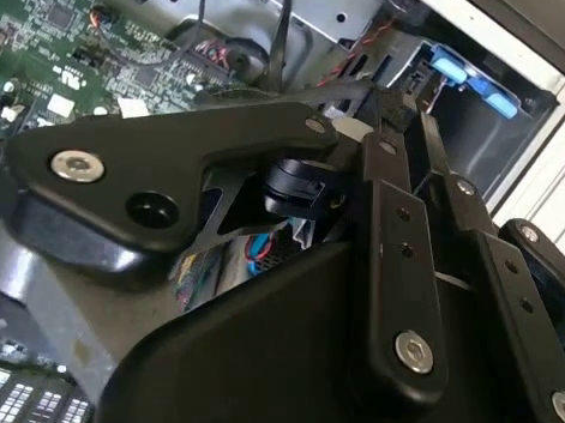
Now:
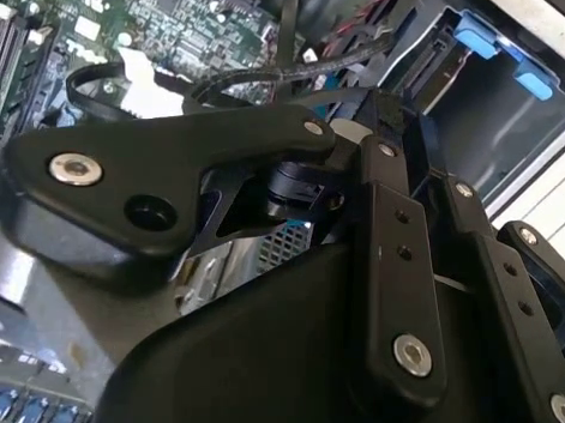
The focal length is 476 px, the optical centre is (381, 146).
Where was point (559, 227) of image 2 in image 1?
hidden
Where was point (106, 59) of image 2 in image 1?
hidden
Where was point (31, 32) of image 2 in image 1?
[5, 109]
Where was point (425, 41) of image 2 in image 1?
[403, 76]
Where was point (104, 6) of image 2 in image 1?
[81, 83]
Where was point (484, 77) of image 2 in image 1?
[448, 122]
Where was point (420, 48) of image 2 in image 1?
[400, 82]
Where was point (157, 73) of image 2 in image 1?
hidden
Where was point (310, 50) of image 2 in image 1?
hidden
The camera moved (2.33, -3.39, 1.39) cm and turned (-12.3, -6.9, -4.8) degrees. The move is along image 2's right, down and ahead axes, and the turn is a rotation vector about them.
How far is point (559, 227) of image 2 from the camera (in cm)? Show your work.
Same point in image 1: hidden, so can't triangulate
Depth ≈ 43.9 cm
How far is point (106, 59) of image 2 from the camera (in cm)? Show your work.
Same point in image 1: hidden, so can't triangulate
Depth ≈ 31.3 cm
